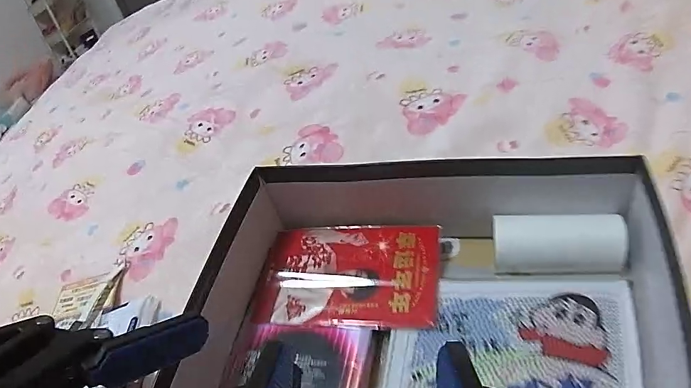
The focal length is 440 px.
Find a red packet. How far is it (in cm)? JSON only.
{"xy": [370, 277], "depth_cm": 32.3}
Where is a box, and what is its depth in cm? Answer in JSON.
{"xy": [458, 197], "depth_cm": 31.6}
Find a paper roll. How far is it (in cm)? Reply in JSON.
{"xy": [532, 244], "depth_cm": 29.2}
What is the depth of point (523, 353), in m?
0.260
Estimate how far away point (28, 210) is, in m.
0.571
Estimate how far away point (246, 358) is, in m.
0.301
